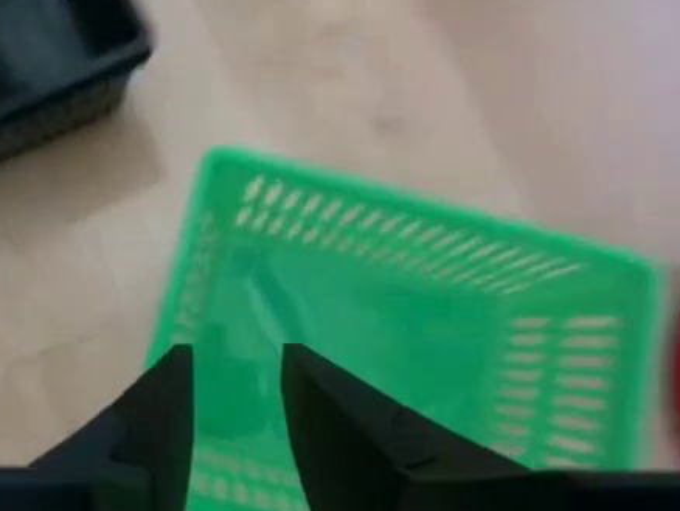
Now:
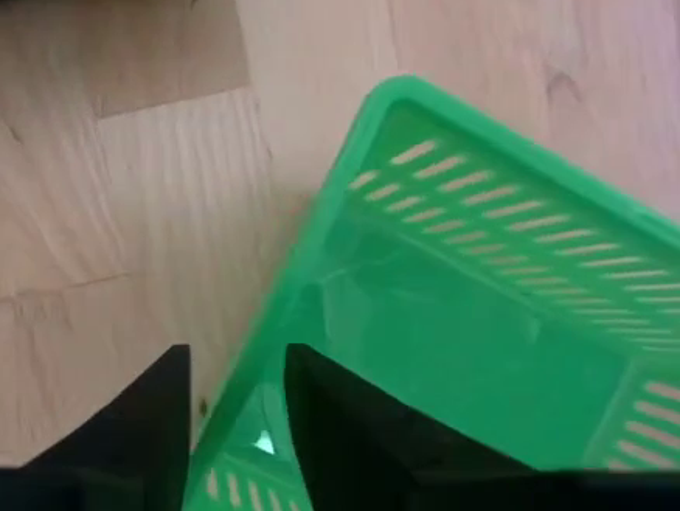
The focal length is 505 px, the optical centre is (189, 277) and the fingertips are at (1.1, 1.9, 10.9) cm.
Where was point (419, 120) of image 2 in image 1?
[243, 170]
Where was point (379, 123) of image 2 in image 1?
[209, 178]
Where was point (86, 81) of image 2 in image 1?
[58, 203]
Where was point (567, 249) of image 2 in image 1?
[400, 232]
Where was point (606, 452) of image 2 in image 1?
[497, 380]
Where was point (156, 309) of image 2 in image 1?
[136, 340]
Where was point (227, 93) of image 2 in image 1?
[154, 186]
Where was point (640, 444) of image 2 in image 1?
[519, 368]
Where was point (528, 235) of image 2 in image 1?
[373, 229]
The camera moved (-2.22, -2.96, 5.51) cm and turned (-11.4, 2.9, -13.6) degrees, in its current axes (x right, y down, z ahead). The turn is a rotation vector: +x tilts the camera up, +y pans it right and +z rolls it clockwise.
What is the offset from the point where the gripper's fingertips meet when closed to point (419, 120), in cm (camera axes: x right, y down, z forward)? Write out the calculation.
In image 1: (243, 170)
Lens distortion: small
Corrected for the turn = (243, 170) rotated by (11.4, -2.9, 13.6) degrees = (257, 75)
Disparity in x = 257 - 419 = -162 px
Pixels from centre = 257 - 189 = 68 px
Depth = (focal length * move right - pixels from centre * move ahead) / disparity = (505 * (-2.22) - 68 * 5.51) / (-162) = (-1121.1 - 374.68) / (-162) = -1495.78 / (-162) = 9.2 cm
Right of the camera = (x - centre x) * depth / focal length = (419 - 189) * 9.2 / 505 = 4.2 cm
Down from the camera = (y - centre y) * depth / focal length = (120 - 277) * 9.2 / 505 = -2.9 cm
From the fingertips = (right, down, depth) - fingertips = (4.2, -2.9, 9.2) - (1.1, 1.9, 10.9) = (3.1, -4.8, -1.7) cm
If I closed now, would that point be between the fingertips? no
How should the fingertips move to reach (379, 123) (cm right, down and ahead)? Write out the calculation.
In image 1: (209, 178)
Lens distortion: small
Corrected for the turn = (209, 178) rotated by (11.4, -2.9, 13.6) degrees = (220, 74)
Disparity in x = 220 - 379 = -159 px
Pixels from centre = 220 - 189 = 31 px
Depth = (focal length * move right - pixels from centre * move ahead) / disparity = (505 * (-2.22) - 31 * 5.51) / (-159) = (-1121.1 - 170.81) / (-159) = -1291.91 / (-159) = 8.1 cm
Right of the camera = (x - centre x) * depth / focal length = (379 - 189) * 8.1 / 505 = 3.0 cm
Down from the camera = (y - centre y) * depth / focal length = (123 - 277) * 8.1 / 505 = -2.5 cm
From the fingertips = (right, down, depth) - fingertips = (3.0, -2.5, 8.1) - (1.1, 1.9, 10.9) = (1.9, -4.4, -2.8) cm
If I closed now, would that point be between the fingertips? no
